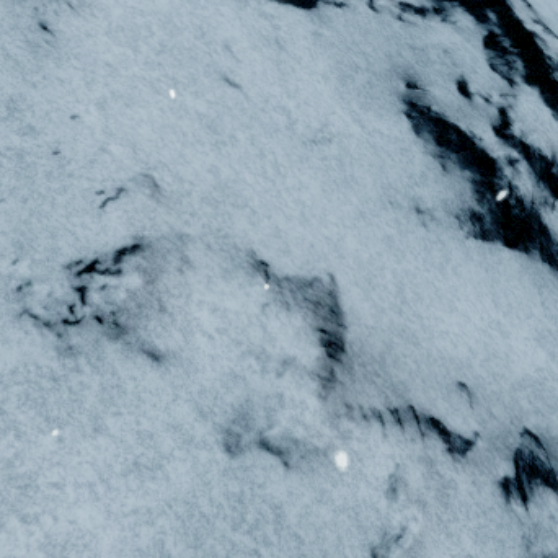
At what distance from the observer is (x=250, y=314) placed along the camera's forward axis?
344 centimetres

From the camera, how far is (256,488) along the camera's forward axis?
2.91 m

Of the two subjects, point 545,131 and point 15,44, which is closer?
point 15,44

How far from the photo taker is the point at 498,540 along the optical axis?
3276mm

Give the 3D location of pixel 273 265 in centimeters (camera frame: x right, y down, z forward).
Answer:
(-3, -9, 377)

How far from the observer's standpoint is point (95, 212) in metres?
3.38

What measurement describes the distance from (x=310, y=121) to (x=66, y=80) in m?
1.98

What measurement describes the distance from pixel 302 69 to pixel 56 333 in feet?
11.0

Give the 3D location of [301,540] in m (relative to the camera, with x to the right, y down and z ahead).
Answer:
(0.13, 1.47, 2.85)

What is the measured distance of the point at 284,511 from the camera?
2.89 meters

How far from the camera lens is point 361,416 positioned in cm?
339

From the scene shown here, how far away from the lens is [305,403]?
3.27m

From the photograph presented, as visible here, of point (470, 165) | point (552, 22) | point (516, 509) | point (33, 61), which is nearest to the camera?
point (516, 509)

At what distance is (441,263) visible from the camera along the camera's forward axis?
4633 millimetres

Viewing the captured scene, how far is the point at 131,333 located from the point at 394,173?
2.94 metres

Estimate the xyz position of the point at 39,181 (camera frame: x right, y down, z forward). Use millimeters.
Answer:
(-1456, -586, 3364)

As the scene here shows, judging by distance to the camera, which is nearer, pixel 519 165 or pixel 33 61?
pixel 33 61

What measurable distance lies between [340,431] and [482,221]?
9.43ft

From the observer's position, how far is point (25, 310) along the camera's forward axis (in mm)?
2923

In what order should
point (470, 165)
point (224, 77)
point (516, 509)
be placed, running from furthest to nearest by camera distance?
point (470, 165) → point (224, 77) → point (516, 509)

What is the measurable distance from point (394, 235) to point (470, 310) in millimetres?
959

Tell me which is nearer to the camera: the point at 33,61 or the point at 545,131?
the point at 33,61

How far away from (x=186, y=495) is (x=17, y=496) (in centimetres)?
80
